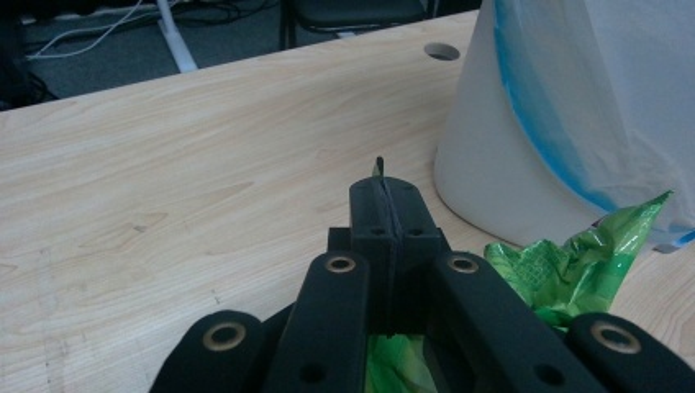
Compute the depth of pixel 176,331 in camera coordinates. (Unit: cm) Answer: 22.3
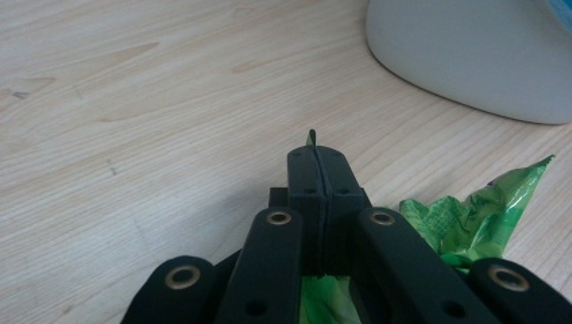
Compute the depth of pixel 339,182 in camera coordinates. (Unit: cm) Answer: 9.1
